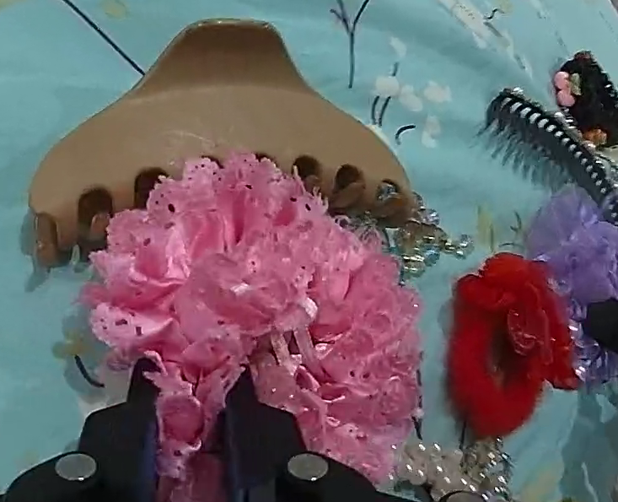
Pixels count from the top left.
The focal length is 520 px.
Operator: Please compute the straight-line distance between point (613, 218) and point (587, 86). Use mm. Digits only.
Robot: 98
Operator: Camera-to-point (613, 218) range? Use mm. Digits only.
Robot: 228
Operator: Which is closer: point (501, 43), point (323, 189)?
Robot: point (323, 189)
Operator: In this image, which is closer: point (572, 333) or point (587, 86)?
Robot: point (572, 333)
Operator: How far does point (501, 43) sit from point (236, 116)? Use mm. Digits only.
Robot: 186
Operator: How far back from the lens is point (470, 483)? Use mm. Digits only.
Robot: 152
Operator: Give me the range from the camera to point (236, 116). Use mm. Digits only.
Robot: 139
